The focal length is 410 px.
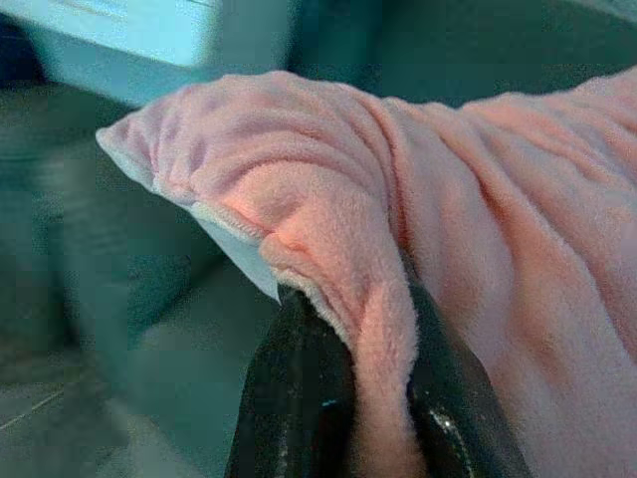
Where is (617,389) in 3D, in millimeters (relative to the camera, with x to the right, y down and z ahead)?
(56, 28, 78)

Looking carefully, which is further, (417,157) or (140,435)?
(140,435)

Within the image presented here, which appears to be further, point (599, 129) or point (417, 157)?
point (599, 129)

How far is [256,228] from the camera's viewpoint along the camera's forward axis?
0.082 meters

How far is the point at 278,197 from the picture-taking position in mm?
81

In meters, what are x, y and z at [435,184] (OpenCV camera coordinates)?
(0.029, -0.015, 0.109)

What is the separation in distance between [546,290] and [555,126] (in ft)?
0.273

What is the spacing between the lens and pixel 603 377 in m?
0.078

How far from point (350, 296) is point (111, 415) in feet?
3.338

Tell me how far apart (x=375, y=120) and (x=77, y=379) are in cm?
104.1

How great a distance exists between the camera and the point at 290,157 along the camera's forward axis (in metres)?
0.093

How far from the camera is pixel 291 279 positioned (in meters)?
0.069

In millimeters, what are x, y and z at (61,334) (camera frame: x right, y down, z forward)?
(-597, 211, 913)

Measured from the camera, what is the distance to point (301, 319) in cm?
6.4

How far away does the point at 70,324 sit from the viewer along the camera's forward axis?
881 millimetres

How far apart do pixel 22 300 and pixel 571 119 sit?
3.429 feet

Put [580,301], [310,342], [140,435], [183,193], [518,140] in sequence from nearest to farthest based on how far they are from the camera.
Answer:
1. [310,342]
2. [580,301]
3. [183,193]
4. [518,140]
5. [140,435]

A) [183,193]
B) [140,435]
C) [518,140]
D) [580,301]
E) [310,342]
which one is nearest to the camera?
[310,342]

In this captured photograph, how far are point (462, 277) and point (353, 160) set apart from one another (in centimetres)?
3.7

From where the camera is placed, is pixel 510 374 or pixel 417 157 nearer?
pixel 510 374

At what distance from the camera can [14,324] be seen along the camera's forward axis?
0.934 meters

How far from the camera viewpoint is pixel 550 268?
0.093 metres

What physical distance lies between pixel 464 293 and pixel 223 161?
0.209 ft
